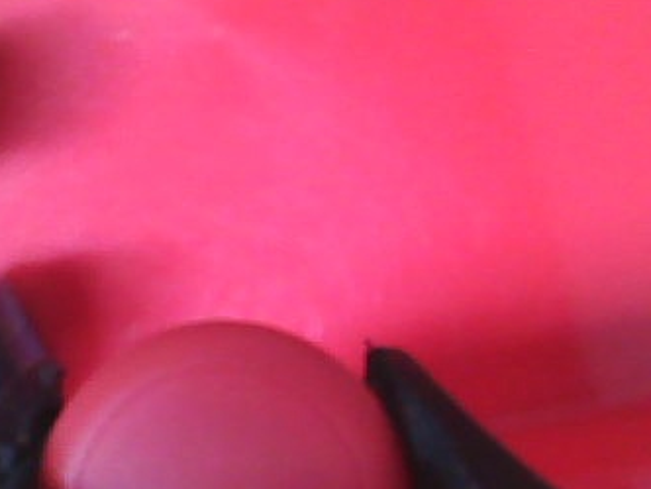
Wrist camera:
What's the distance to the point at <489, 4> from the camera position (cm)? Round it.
I'd estimate 25 cm.
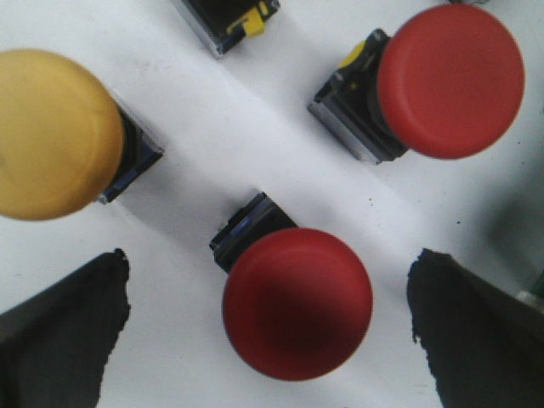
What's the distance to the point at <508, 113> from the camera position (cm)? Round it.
I'd estimate 11 cm.
